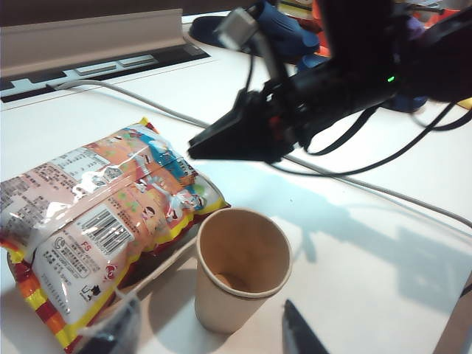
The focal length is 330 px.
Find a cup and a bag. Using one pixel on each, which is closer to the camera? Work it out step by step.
Cup: at (243, 269), depth ≈ 31.8 cm
Bag: at (96, 222), depth ≈ 24.5 cm
Depths: 24.5 < 31.8
Closer: bag
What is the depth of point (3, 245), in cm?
23.5
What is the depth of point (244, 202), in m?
0.421
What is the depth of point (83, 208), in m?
0.245
